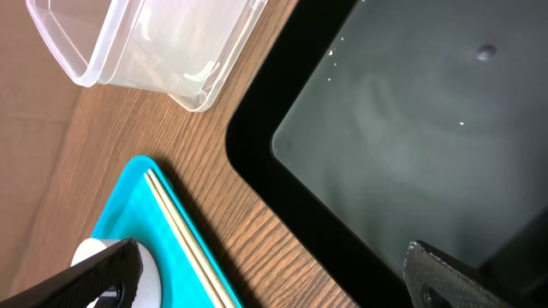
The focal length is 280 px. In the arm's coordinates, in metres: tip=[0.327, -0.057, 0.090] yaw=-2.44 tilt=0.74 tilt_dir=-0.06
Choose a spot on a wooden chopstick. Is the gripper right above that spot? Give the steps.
Wooden chopstick: at (183, 228)
Where the gripper would land: (358, 214)
Error right in the image: about -0.163 m
Error up in the image: about -0.027 m
Image right, in the arm's axes = (cos(yaw), sin(yaw)) = (cos(-2.44), sin(-2.44)) = (-0.764, -0.645)
Image up, in the arm's axes = (-sin(yaw), cos(yaw)) = (0.645, -0.764)
Move = error right * image right + error up * image up = -0.163 * (-0.764, -0.645) + (-0.027) * (0.645, -0.764) = (0.107, 0.126) m
Target = tip + move = (0.327, -0.057) + (0.107, 0.126) = (0.434, 0.069) m
Distance to move = sqrt(0.107^2 + 0.126^2) = 0.165 m
Lined up (within 0.02 m)? 0.165 >= 0.02, so no
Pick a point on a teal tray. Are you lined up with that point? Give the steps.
Teal tray: at (132, 218)
Where the gripper would land: (358, 214)
Error right in the image: about -0.268 m
Error up in the image: about -0.030 m
Image right, in the arm's axes = (cos(yaw), sin(yaw)) = (cos(-2.44), sin(-2.44)) = (-0.764, -0.645)
Image up, in the arm's axes = (-sin(yaw), cos(yaw)) = (0.645, -0.764)
Move = error right * image right + error up * image up = -0.268 * (-0.764, -0.645) + (-0.030) * (0.645, -0.764) = (0.185, 0.196) m
Target = tip + move = (0.327, -0.057) + (0.185, 0.196) = (0.512, 0.139) m
Distance to move = sqrt(0.185^2 + 0.196^2) = 0.270 m
Lined up (within 0.02 m)? 0.270 >= 0.02, so no
